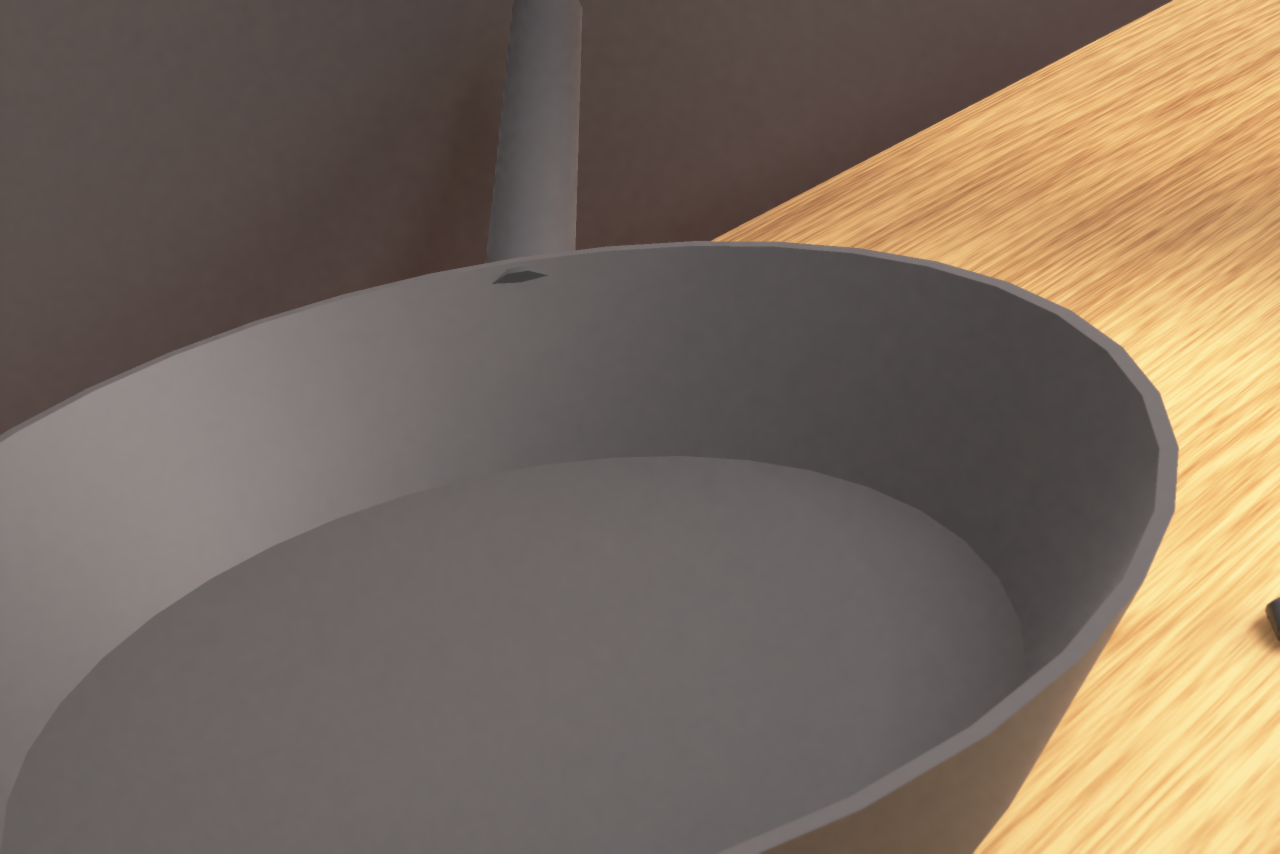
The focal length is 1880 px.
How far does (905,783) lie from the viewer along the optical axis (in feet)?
0.763

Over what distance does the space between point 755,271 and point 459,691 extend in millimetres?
123

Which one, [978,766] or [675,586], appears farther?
[675,586]

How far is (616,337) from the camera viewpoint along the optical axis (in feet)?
1.407

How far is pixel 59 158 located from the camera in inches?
19.83

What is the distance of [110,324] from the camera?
524mm

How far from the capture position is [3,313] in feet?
1.642

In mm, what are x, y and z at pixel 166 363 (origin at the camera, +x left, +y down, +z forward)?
(104, -14, 415)

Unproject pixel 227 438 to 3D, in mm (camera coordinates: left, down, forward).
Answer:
(91, 3, 417)

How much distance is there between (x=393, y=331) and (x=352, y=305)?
1.1 centimetres

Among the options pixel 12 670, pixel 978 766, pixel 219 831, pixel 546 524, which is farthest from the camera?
pixel 546 524

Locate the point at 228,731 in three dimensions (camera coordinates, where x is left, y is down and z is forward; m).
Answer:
(0.076, 0.056, 0.348)

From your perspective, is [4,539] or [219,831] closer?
[219,831]

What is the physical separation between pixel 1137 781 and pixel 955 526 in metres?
0.083

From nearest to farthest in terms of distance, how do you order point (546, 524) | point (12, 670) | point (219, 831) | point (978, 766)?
1. point (978, 766)
2. point (219, 831)
3. point (12, 670)
4. point (546, 524)

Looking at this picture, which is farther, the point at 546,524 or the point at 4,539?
the point at 546,524

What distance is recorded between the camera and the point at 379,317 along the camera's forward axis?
43.2 centimetres

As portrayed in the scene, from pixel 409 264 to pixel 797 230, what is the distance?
0.412 ft

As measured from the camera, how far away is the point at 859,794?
0.761 feet

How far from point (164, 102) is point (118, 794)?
9.72 inches

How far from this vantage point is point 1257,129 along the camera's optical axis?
0.570m

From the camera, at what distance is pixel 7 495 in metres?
0.382

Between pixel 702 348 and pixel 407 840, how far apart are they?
0.151 m
